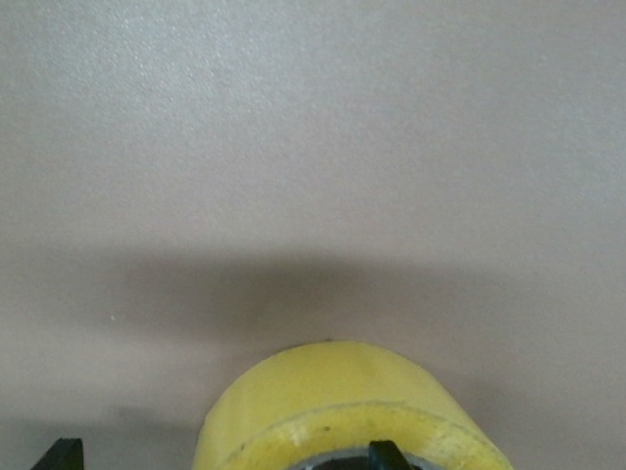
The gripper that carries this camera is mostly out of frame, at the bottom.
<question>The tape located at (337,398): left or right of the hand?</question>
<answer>Right</answer>
